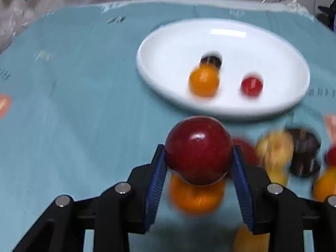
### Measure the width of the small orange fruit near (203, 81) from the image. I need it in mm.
Best guess: 35 mm.

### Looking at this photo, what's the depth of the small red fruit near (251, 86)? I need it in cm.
The camera is 24.8 cm from the small red fruit near (251, 86).

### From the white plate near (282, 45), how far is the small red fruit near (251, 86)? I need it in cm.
approx 14.6 cm

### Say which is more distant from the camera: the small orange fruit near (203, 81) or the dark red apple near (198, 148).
The more distant is the small orange fruit.

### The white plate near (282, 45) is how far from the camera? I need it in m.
Approximately 0.338 m.

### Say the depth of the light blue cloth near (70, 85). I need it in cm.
That's 25.6 cm.

